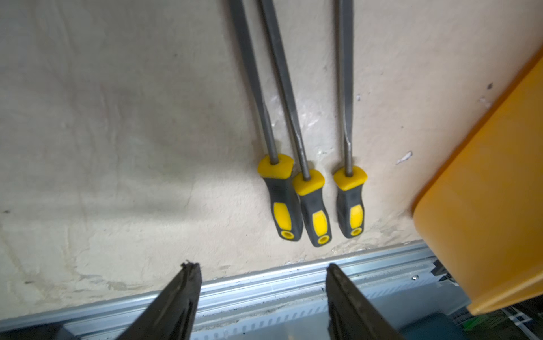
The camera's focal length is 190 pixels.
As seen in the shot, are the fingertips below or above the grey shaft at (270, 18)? The fingertips appear below the grey shaft at (270, 18) in the shot.
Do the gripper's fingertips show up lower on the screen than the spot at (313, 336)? No.
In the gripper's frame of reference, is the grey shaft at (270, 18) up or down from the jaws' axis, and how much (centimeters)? About 10.0 cm up.
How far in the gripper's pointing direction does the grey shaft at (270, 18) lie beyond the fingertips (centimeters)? The grey shaft at (270, 18) is 1.3 cm ahead.
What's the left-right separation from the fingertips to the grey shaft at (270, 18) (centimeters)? Roughly 0.2 cm right for the grey shaft at (270, 18).
